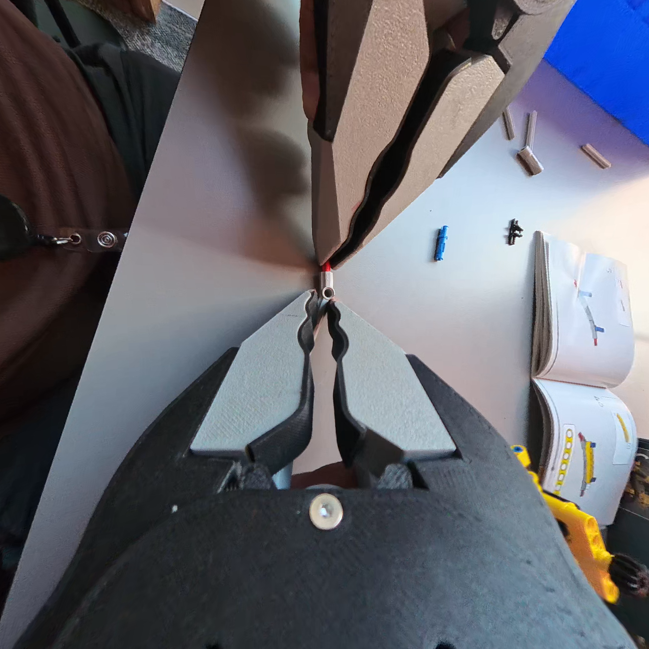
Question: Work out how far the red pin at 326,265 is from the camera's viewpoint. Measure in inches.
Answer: roughly 6.0 inches

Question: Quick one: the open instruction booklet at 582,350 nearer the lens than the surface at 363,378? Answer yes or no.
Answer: no

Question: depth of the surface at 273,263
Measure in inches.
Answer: roughly 5.8 inches

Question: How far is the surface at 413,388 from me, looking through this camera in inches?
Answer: roughly 3.2 inches

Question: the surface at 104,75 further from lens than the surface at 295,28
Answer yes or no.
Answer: yes

